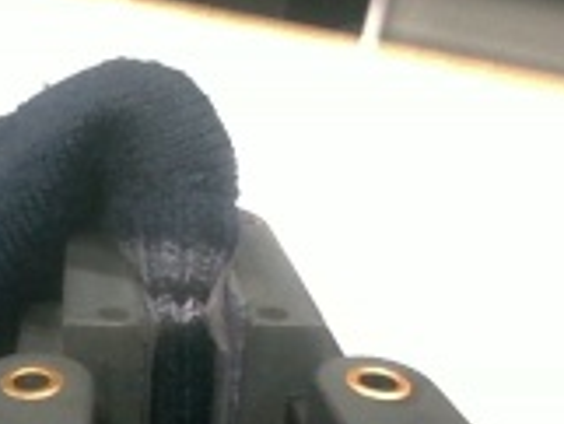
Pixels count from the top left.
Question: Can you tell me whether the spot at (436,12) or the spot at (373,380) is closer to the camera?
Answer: The spot at (373,380) is nearer.

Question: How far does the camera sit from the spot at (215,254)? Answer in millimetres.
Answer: I'd say 95 mm.

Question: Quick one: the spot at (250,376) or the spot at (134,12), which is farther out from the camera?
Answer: I think the spot at (134,12).

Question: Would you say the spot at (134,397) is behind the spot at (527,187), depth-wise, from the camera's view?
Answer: nope

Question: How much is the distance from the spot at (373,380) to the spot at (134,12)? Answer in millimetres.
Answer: It's about 515 mm.

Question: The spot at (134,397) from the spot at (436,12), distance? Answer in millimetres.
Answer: Roughly 1739 mm.

